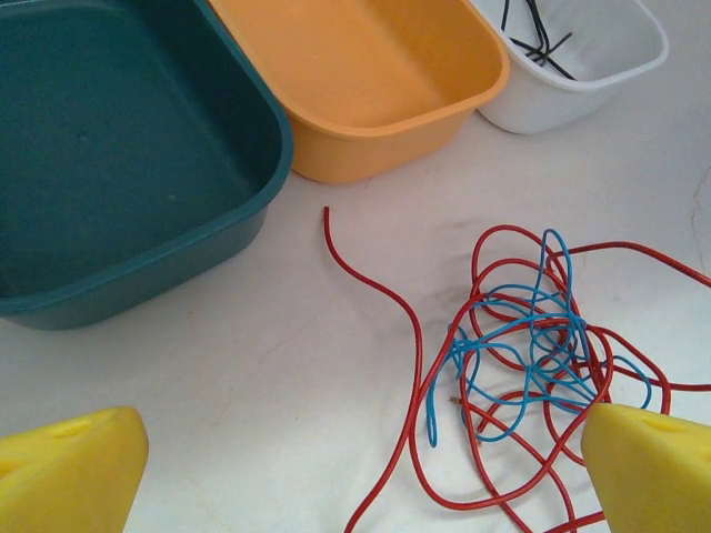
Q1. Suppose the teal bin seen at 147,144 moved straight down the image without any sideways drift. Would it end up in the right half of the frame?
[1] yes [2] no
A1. [2] no

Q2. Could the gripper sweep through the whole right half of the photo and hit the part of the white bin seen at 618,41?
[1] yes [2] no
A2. [1] yes

